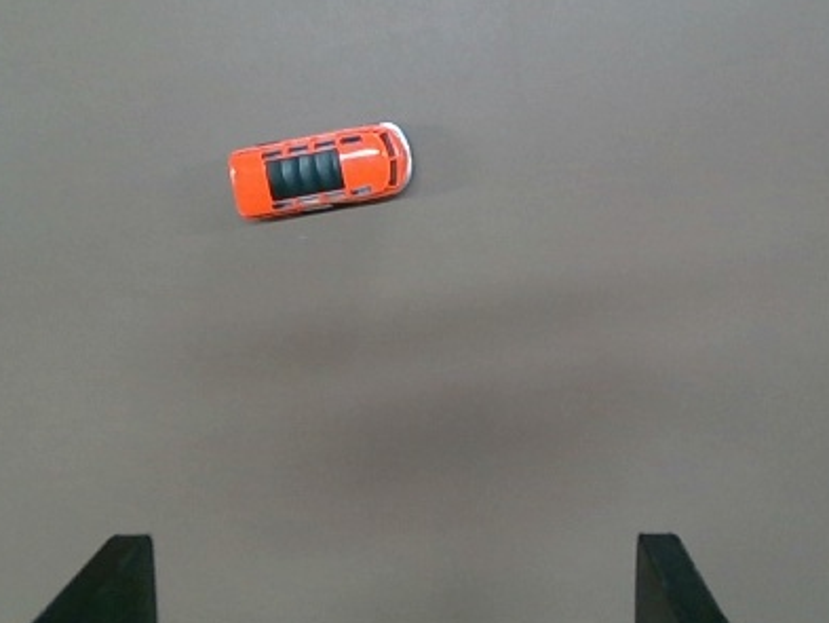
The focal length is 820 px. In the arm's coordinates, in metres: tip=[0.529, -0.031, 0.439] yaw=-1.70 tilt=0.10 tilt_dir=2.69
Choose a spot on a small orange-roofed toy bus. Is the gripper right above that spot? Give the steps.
Small orange-roofed toy bus: at (351, 165)
Spot straight below the gripper: (454, 214)
Error right in the image ≈ -0.068 m
Error up in the image ≈ 0.042 m
Image right, in the arm's axes = (cos(yaw), sin(yaw)) = (cos(-1.70), sin(-1.70)) = (-0.129, -0.992)
Image up, in the arm's axes = (-sin(yaw), cos(yaw)) = (0.992, -0.129)
Move = error right * image right + error up * image up = -0.068 * (-0.129, -0.992) + 0.042 * (0.992, -0.129) = (0.050, 0.062) m
Target = tip + move = (0.529, -0.031) + (0.050, 0.062) = (0.579, 0.031) m
Length of the move = sqrt(0.050^2 + 0.062^2) = 0.080 m
Lined up (within 0.02 m)? 0.080 >= 0.02, so no
